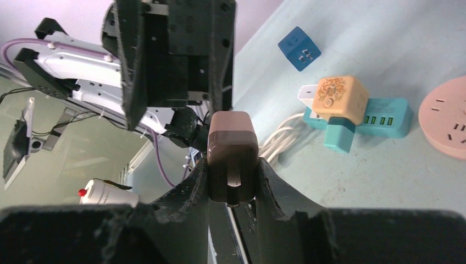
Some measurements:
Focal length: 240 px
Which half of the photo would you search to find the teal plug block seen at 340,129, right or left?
right
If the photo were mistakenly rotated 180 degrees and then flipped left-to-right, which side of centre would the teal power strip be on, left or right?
right
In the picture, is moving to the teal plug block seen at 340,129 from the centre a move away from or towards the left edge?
away from
